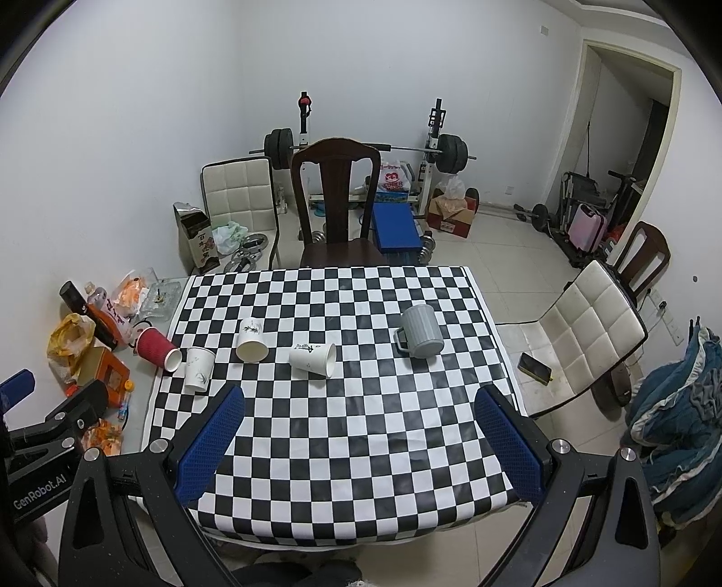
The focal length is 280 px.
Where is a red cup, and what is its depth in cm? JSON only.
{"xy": [154, 347], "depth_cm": 50.0}
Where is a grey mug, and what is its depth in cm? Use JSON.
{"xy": [417, 337], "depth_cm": 56.4}
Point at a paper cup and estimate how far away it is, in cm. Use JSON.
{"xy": [199, 365], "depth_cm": 49.7}
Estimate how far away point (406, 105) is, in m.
1.725
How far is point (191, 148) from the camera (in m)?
1.005
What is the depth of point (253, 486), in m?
0.400
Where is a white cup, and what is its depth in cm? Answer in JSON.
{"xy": [312, 357], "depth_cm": 52.6}
